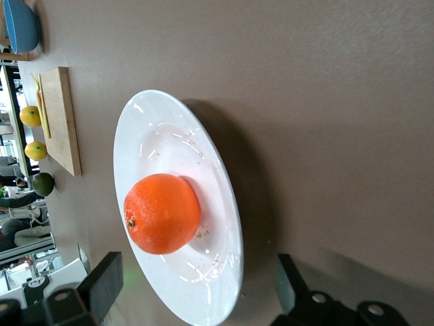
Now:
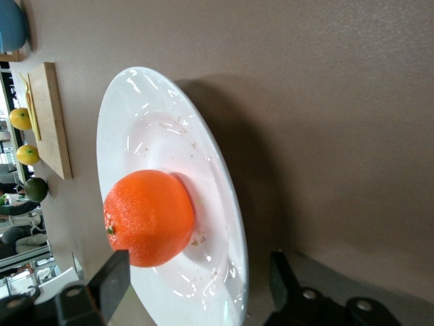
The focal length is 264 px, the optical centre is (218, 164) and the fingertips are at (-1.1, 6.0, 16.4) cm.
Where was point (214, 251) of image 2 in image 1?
[215, 242]
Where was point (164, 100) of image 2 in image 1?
[174, 116]
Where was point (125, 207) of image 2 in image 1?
[145, 205]
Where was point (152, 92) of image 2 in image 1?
[165, 109]
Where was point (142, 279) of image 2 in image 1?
[152, 267]
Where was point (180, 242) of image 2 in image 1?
[188, 234]
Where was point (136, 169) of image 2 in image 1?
[150, 172]
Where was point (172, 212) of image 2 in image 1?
[182, 210]
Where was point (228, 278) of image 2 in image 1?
[227, 265]
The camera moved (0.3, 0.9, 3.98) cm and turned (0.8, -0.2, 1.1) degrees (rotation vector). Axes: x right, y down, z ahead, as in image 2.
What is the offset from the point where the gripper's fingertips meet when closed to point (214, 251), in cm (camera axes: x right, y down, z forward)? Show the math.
Same point in image 1: (215, 242)
Lens distortion: small
Without the rotation = (215, 242) rotated by (-0.8, 0.2, -1.1) degrees = (217, 246)
Disparity in y = 246 - 251 = -5 px, too small to triangulate
Depth ~ 19.7 cm
Right of the camera = (x - centre x) * depth / focal length = (214 - 218) * 19.7 / 264 = -0.3 cm
Down from the camera = (y - centre y) * depth / focal length = (251 - 164) * 19.7 / 264 = 6.5 cm
From the fingertips = (right, down, depth) - fingertips = (-0.3, 6.5, 19.7) - (-1.1, 6.0, 16.4) = (0.8, 0.5, 3.3) cm
Is that point where the fingertips would close? no
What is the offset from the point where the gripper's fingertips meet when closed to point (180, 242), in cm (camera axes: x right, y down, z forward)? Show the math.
Same point in image 1: (188, 234)
Lens distortion: small
Without the rotation = (188, 234) rotated by (-0.8, 0.2, -1.1) degrees = (190, 238)
Disparity in x = 190 - 180 = 10 px
Pixels from centre = 190 - 218 = -28 px
Depth = (focal length * move right - pixels from centre * move ahead) / disparity = (264 * 0.3 - (-28) * 3.98) / 10 = (79.2 - (-111.44)) / 10 = 190.64 / 10 = 19.1 cm
Right of the camera = (x - centre x) * depth / focal length = (180 - 218) * 19.1 / 264 = -2.7 cm
Down from the camera = (y - centre y) * depth / focal length = (242 - 164) * 19.1 / 264 = 5.6 cm
From the fingertips = (right, down, depth) - fingertips = (-2.7, 5.6, 19.1) - (-1.1, 6.0, 16.4) = (-1.6, -0.4, 2.7) cm
Is that point where the fingertips would close? no
